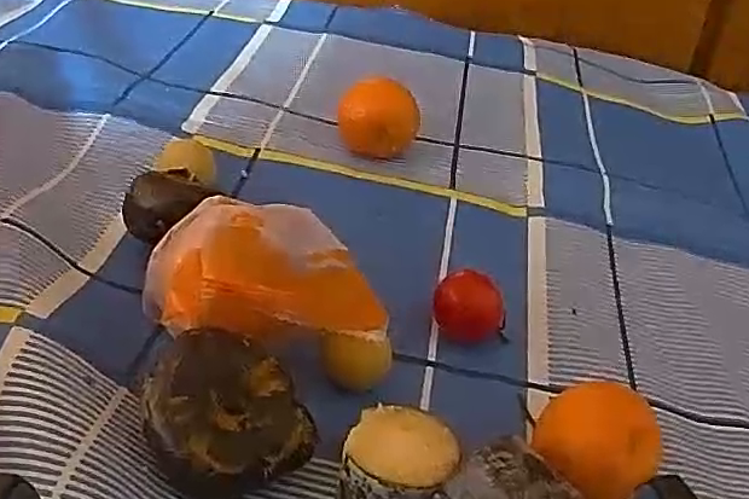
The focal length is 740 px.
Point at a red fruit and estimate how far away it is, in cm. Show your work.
Pixel: (466, 305)
Edge pixels: (469, 268), (469, 346)
Apparent size = 346 - 268 = 78 px
Physical size ≈ 2.8 cm
Distance from the camera = focal length * physical size / apparent size = 740 * 2.8 / 78 = 26.6 cm
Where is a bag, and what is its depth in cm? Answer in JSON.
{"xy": [265, 272], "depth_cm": 21.9}
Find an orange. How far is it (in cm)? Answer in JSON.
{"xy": [599, 444], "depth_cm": 19.8}
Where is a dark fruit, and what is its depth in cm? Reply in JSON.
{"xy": [222, 411], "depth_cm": 20.2}
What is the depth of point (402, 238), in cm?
31.5
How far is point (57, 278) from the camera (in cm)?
25.5
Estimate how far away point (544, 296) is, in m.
0.297
